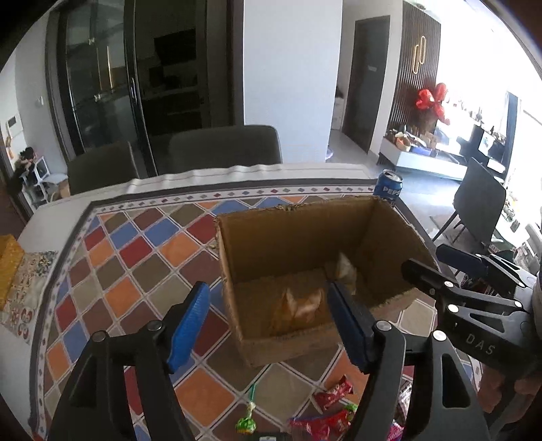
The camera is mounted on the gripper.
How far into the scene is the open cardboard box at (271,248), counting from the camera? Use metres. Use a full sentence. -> From the lens, the open cardboard box at (271,248) is about 0.284 m away.
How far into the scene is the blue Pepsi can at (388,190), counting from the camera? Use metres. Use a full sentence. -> From the lens, the blue Pepsi can at (388,190) is about 0.408 m away.
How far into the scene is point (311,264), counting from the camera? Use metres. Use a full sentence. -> From the lens, point (311,264) is about 0.338 m away.
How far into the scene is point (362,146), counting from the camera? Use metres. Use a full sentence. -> From the lens, point (362,146) is about 2.738 m away.
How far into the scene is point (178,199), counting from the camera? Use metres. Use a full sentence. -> From the lens, point (178,199) is about 0.504 m away.
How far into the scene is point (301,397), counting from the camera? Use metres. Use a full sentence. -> From the lens, point (301,397) is about 0.210 m away.
